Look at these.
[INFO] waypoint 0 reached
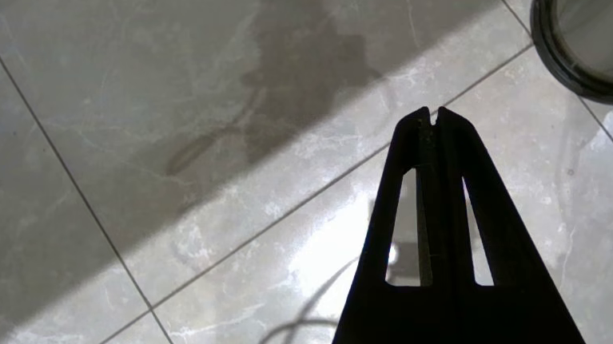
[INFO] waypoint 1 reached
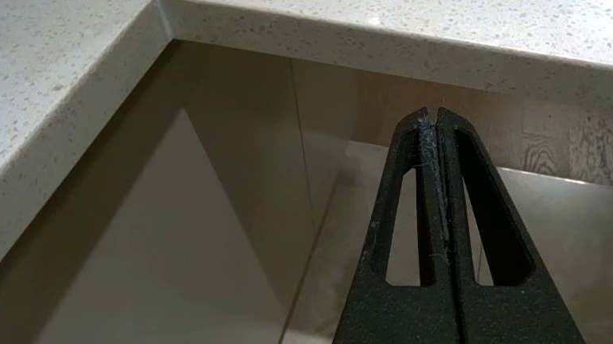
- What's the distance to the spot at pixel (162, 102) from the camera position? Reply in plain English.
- 16.1in, roughly.
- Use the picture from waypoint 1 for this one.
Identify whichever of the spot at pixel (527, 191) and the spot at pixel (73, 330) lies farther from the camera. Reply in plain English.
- I'd go with the spot at pixel (527, 191).
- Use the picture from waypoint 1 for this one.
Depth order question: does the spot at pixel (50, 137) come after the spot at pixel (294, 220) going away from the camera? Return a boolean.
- False
